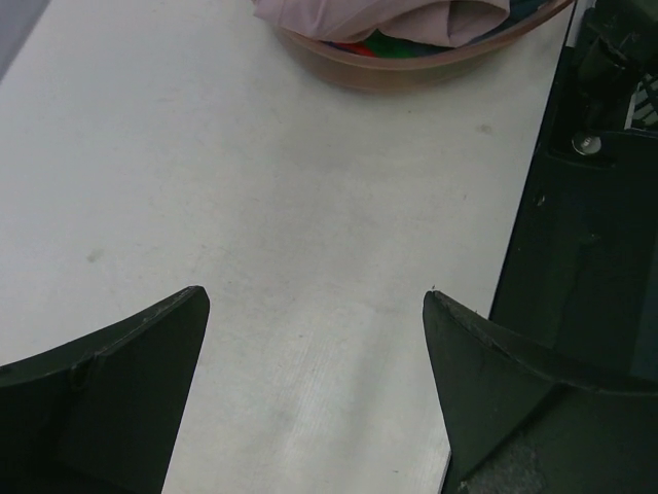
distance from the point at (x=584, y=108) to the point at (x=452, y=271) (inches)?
9.4 in

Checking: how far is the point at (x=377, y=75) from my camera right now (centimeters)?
42.0 cm

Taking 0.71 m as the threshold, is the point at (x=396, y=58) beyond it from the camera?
nope

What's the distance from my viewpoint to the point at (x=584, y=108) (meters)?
0.445 m

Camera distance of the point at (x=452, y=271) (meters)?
0.424 m

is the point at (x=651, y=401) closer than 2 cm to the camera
nope

